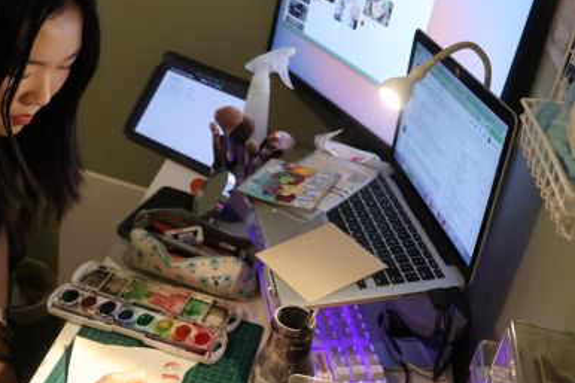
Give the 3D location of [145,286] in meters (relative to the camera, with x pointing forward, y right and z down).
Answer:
(1.06, -0.24, 0.16)

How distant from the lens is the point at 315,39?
1.44m

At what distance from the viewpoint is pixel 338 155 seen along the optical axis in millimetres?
1373

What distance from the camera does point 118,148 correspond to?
186 centimetres

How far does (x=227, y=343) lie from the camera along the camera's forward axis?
3.23 ft

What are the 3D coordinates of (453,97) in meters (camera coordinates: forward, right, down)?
(0.97, 0.25, -0.14)

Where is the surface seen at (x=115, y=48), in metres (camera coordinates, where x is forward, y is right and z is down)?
(1.71, -0.47, -0.39)

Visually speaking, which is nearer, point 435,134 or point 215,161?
point 435,134

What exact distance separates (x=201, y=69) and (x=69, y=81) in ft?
1.61

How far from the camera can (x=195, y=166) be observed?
147cm

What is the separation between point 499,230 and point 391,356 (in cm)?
27

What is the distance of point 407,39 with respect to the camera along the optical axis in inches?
48.3

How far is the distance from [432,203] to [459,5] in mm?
352

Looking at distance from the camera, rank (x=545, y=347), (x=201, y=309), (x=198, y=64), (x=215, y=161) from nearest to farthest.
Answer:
(x=545, y=347) → (x=201, y=309) → (x=215, y=161) → (x=198, y=64)

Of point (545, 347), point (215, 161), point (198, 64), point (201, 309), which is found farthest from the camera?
point (198, 64)

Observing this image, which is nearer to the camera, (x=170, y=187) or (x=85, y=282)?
(x=85, y=282)

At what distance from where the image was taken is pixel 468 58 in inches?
44.1

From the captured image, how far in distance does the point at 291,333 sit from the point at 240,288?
29cm

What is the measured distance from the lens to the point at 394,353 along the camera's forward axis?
41.1 inches

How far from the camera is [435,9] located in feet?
3.83

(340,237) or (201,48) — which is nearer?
(340,237)

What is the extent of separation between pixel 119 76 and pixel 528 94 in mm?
1093

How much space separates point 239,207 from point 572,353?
2.28 feet
